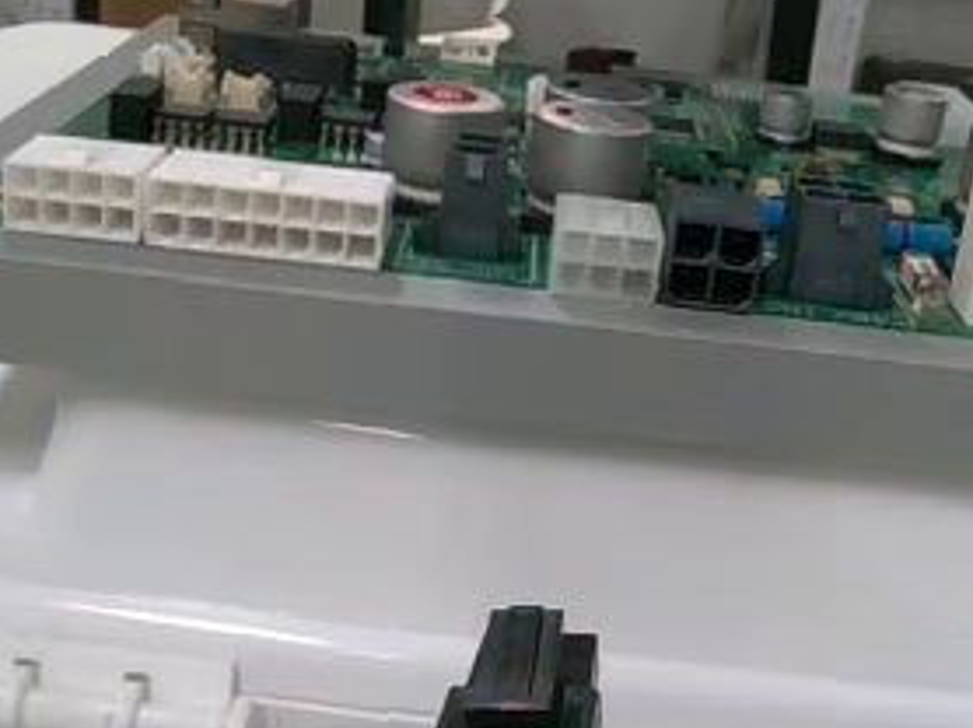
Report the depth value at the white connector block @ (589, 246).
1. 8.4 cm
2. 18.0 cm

2. 18.0 cm

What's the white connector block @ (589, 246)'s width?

1.5 cm

